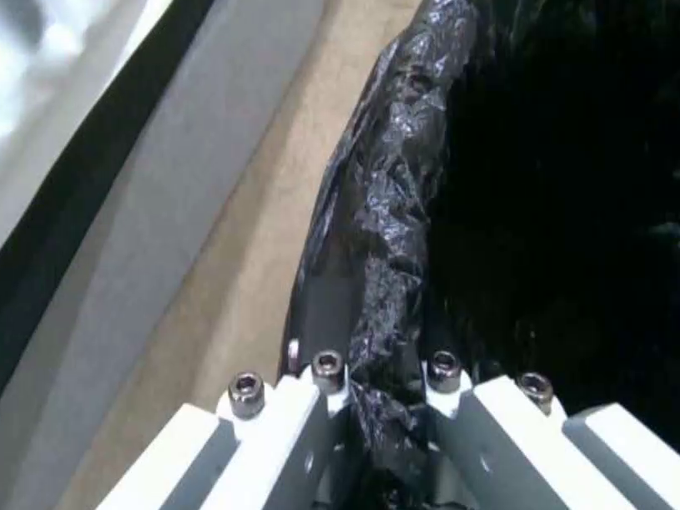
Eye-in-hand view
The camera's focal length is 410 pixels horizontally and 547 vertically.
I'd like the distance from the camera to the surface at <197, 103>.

49.1 cm

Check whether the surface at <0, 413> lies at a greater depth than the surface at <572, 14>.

Yes

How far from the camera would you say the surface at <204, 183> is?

54.0 cm

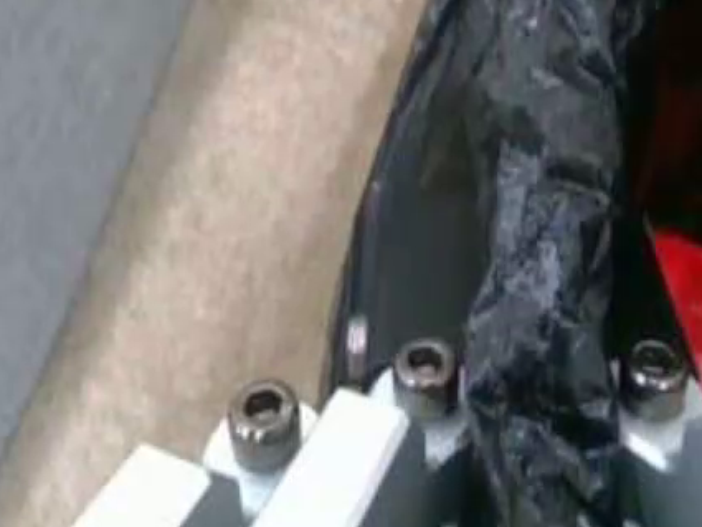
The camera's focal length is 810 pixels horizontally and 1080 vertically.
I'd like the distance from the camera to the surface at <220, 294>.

51.4 cm

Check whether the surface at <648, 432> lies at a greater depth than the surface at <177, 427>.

No

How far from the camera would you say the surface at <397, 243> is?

10.9 cm

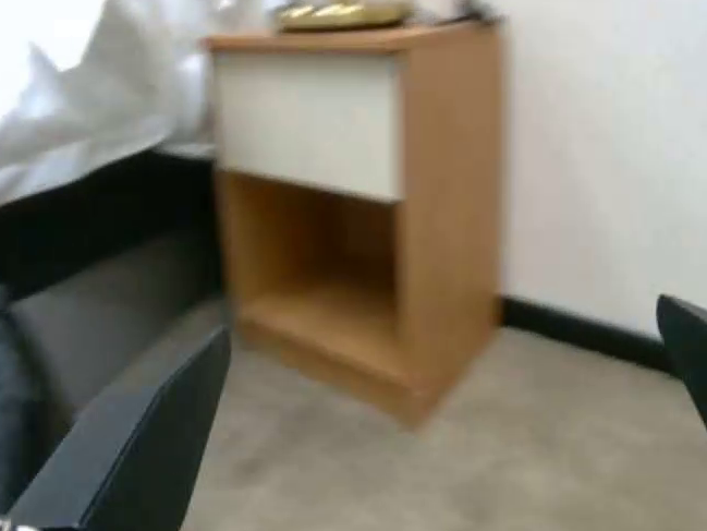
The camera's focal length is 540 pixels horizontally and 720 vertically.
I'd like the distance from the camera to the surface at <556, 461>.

73.9 cm

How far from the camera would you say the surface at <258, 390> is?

94.0 cm

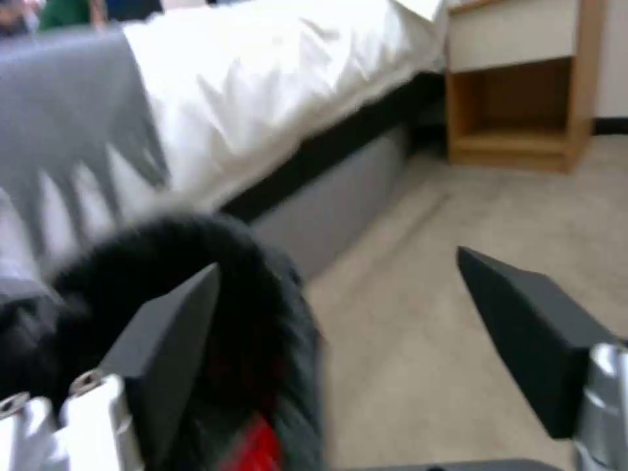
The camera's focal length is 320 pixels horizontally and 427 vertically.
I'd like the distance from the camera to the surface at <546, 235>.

82.0 cm

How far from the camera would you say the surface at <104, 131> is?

51.5 cm

